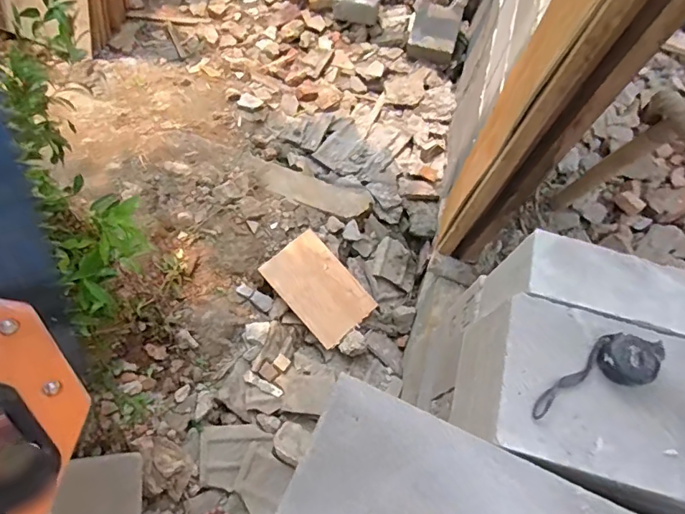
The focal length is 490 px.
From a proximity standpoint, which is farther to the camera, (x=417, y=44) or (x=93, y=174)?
(x=417, y=44)

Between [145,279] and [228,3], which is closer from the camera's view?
[145,279]

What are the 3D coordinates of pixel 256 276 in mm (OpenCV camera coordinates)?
(-281, 64, 1603)

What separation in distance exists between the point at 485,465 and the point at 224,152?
1.534 metres

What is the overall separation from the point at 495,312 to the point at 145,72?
1.869 m

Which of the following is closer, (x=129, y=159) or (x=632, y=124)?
(x=129, y=159)

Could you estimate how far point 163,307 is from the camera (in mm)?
1403

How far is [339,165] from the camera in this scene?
75.18 inches

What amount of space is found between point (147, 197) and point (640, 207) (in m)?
1.687

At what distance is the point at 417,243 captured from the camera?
182.2 centimetres

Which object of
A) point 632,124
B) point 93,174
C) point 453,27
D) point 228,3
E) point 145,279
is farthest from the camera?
point 228,3

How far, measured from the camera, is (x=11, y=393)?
242 millimetres

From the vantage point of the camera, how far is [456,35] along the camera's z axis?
2.120 meters

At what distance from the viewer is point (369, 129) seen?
1.997 meters

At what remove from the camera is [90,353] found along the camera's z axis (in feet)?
3.158

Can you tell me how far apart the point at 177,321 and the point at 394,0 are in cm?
185.3

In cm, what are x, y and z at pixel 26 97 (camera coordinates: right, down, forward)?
(-41.5, -20.8, 63.5)

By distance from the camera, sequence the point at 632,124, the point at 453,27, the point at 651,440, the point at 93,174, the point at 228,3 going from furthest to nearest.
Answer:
the point at 228,3 > the point at 453,27 > the point at 632,124 > the point at 93,174 > the point at 651,440

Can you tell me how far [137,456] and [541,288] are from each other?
3.373 feet

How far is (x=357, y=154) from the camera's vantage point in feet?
6.339

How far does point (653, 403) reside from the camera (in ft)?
1.999

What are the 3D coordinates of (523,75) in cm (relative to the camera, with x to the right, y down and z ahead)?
(39.5, -39.5, 109.0)

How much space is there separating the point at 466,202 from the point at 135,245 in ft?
2.714
